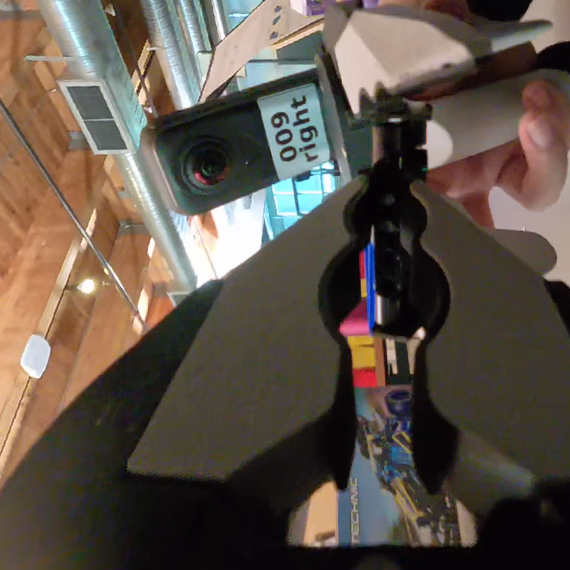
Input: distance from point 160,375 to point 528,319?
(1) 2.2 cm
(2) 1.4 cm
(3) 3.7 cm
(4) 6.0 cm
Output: (4)
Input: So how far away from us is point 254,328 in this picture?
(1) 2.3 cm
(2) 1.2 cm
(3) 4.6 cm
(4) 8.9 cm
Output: (4)
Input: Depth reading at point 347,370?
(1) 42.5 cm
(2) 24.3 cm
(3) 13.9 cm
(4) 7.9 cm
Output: (4)
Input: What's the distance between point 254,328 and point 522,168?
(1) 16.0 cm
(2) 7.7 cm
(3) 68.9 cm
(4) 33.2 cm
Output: (1)
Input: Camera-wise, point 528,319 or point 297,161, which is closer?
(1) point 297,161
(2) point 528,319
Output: (2)
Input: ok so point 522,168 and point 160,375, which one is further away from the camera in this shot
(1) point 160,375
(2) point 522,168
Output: (2)
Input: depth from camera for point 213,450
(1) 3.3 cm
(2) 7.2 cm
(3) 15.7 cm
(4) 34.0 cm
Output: (2)
